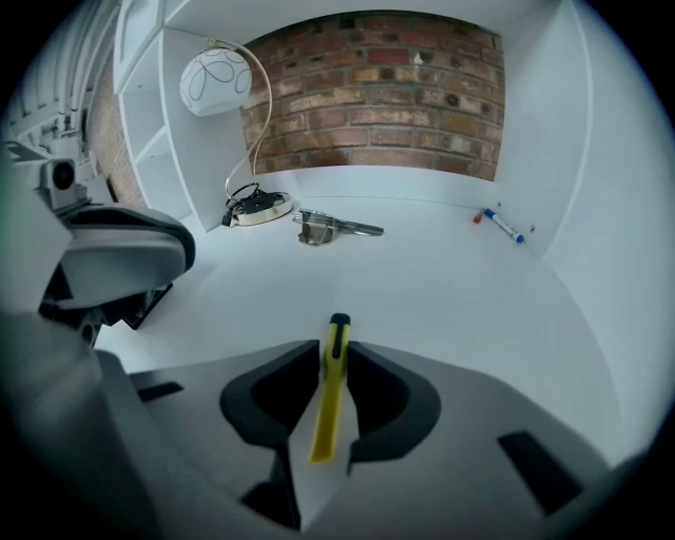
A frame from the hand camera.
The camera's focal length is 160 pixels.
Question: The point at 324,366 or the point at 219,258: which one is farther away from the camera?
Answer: the point at 219,258

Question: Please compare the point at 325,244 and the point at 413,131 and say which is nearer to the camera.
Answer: the point at 325,244

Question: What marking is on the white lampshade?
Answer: dark looping lines

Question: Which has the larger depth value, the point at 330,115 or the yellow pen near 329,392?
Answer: the point at 330,115

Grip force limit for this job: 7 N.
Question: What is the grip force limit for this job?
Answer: 7 N

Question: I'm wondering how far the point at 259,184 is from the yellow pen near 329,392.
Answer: 54.1 cm

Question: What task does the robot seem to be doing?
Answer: picking up or moving a yellow object

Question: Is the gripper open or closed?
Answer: The gripper is closed around a yellow object.

